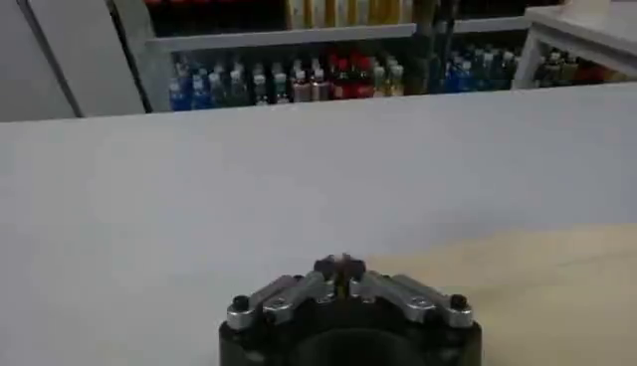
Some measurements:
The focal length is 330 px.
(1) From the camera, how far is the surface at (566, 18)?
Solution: 0.857 meters
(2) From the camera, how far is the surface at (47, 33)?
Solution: 1.513 meters
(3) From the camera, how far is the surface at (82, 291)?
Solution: 0.217 meters
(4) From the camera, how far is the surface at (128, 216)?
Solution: 0.276 meters
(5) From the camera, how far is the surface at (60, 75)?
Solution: 1.619 meters
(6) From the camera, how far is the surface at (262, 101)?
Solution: 1.197 meters
